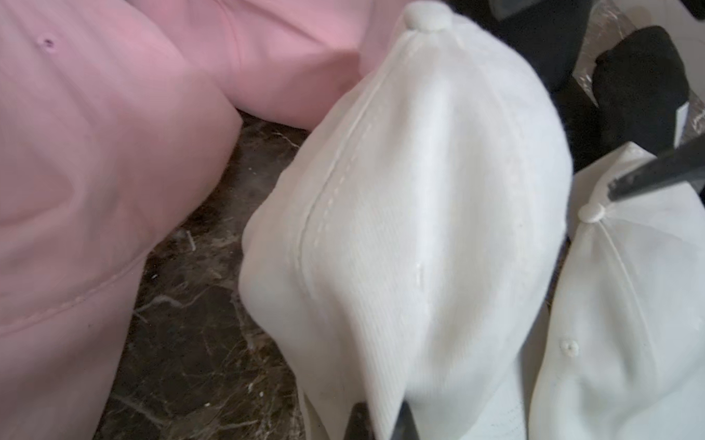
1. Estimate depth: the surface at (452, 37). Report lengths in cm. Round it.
9 centimeters
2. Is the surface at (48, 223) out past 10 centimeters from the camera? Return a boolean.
true
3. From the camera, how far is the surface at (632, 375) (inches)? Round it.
7 inches
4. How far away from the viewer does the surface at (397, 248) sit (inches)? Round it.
3 inches
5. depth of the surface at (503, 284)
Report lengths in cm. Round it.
8 centimeters
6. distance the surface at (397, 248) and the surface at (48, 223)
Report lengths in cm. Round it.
13 centimeters
